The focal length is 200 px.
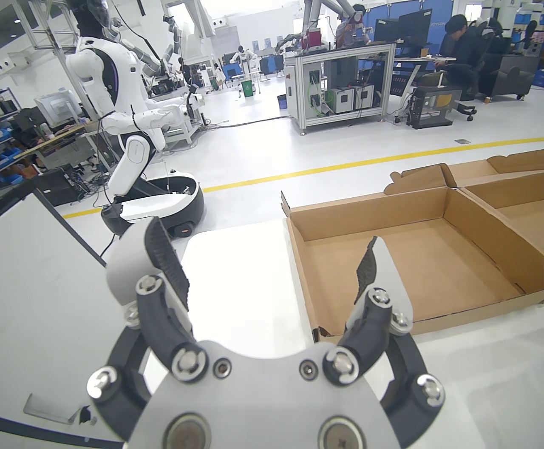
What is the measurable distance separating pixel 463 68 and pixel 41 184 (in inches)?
213.29

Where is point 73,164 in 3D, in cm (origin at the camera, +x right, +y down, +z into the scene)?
(-282.9, -93.1, 286.3)

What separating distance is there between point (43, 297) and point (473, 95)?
4492 millimetres

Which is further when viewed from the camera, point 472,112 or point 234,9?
point 234,9

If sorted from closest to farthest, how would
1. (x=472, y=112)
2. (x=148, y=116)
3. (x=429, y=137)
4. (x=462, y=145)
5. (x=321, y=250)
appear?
(x=321, y=250) < (x=148, y=116) < (x=462, y=145) < (x=429, y=137) < (x=472, y=112)

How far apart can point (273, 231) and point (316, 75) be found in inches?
111.59

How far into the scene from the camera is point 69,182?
7.957ft

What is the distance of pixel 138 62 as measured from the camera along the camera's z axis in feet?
3.740

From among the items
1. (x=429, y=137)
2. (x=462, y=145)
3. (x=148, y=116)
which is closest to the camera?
(x=148, y=116)

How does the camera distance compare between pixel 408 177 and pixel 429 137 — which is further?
pixel 429 137

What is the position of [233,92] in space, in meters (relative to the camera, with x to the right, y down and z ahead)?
(-0.895, -4.025, 5.952)

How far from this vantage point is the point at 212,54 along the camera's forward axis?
5.452m

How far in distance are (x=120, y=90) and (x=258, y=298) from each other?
1344 mm

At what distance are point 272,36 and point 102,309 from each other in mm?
6518

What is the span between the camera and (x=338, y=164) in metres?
2.045

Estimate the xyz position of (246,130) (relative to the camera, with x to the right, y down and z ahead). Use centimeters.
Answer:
(-28.6, -160.6, 335.8)

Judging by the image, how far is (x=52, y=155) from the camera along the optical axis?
8.382 feet

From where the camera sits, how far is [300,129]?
2963 mm

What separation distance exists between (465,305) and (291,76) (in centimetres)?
307.6

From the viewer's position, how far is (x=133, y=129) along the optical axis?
41.77 inches

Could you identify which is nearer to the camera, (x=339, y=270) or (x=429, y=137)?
(x=339, y=270)

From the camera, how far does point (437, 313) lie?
26.2cm

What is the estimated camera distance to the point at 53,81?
344.7 centimetres
